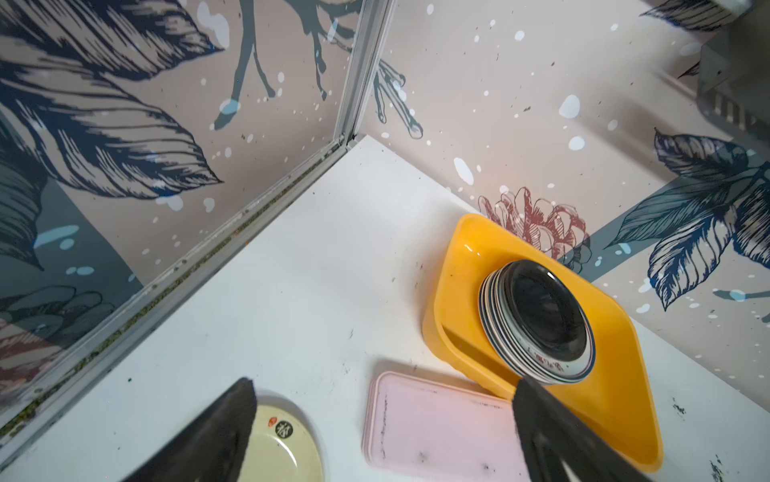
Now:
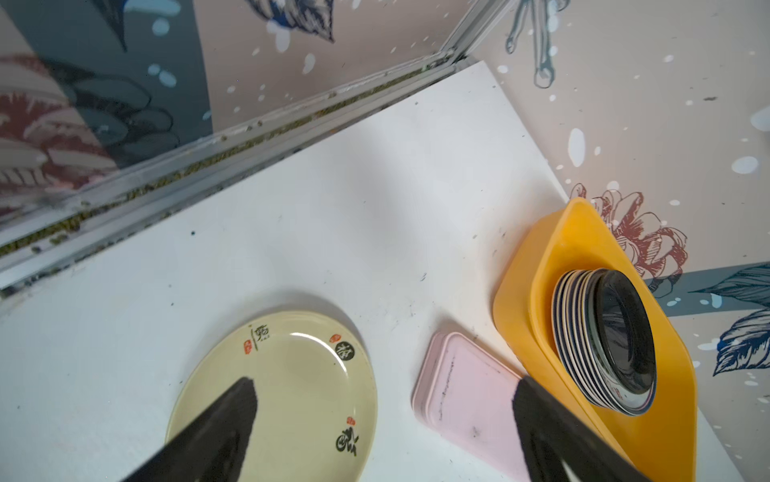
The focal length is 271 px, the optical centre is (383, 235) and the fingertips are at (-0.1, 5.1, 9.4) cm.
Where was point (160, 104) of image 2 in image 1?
[85, 289]
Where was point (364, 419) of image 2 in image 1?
out of view
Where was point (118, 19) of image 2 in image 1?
[31, 255]
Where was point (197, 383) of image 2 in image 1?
out of view
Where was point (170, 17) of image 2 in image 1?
[72, 235]
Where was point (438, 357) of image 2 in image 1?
[373, 401]
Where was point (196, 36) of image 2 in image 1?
[99, 235]
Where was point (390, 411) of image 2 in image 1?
[343, 468]
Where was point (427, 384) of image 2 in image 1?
[369, 429]
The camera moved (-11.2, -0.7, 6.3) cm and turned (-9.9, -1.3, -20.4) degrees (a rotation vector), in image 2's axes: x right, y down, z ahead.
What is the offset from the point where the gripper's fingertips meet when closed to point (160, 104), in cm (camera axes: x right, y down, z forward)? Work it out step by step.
In image 1: (85, 289)
Lens distortion: small
Without the rotation = (85, 289) rotated by (9.9, 1.3, 20.4) degrees = (102, 137)
Disparity in x = 102 - 160 = -58 px
Pixels from centre = 102 - 383 = -281 px
Depth = (focal length * move right - pixels from centre * move ahead) / disparity = (271 * (-11.2) - (-281) * 6.3) / (-58) = (-3035.2 - (-1770.3)) / (-58) = -1264.9 / (-58) = 21.8 cm
Right of the camera ≈ -18.0 cm
Down from the camera ≈ -9.9 cm
From the fingertips = (right, down, depth) - fingertips = (-18.0, -9.9, 21.8) - (-0.1, 5.1, 9.4) = (-17.9, -15.0, 12.4) cm
Between the fingers? no
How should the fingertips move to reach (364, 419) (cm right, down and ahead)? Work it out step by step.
In image 1: out of view, so can't triangulate
Depth by eye ≈ 23.9 cm
Right of the camera ≈ -1.7 cm
Down from the camera ≈ 15.2 cm
From the fingertips = (right, down, depth) - fingertips = (-1.7, 15.2, 23.9) - (-0.1, 5.1, 9.4) = (-1.6, 10.1, 14.5) cm
Between the fingers? no
